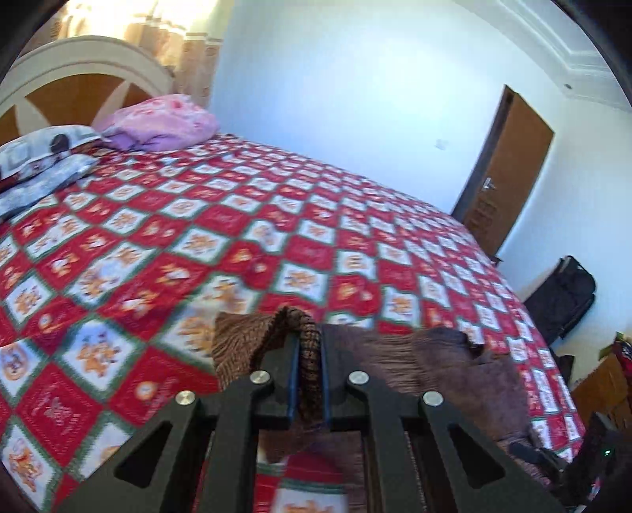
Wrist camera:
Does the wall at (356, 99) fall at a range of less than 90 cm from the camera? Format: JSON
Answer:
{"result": false}
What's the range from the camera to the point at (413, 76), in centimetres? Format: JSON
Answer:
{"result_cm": 147.4}
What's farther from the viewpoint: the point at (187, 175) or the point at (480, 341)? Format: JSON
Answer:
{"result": "point at (187, 175)"}
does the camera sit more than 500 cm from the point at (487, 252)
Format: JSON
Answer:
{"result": false}
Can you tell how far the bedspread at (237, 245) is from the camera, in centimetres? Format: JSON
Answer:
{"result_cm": 39.5}
